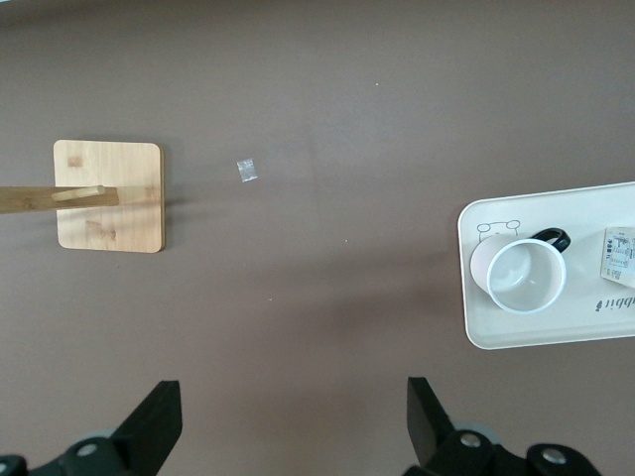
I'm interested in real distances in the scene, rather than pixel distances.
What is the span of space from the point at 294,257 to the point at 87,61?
40.6cm

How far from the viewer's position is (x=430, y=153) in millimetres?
533

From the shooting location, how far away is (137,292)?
588 millimetres

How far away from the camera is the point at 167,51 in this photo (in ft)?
1.76

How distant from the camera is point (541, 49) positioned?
19.92 inches

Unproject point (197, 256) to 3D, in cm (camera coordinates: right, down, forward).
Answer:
(-18.3, 2.1, 57.4)

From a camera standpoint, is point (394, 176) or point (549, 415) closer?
point (394, 176)

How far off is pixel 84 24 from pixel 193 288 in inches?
15.92

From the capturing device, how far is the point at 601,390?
56.5cm

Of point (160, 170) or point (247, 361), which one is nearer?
point (160, 170)

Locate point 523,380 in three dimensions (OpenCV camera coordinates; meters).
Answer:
(0.303, 0.206, 0.571)

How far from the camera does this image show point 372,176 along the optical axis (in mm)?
542

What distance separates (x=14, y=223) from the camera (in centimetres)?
58.5

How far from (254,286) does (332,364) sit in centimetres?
16.8

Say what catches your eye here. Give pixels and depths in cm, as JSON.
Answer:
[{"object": "cup", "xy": [525, 278], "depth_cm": 55.0}, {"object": "tray", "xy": [556, 327], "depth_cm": 55.7}, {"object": "small pale scrap", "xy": [246, 171], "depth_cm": 55.2}]

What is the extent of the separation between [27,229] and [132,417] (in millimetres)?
612

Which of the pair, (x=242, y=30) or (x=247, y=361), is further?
(x=247, y=361)

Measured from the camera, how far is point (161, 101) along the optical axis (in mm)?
545
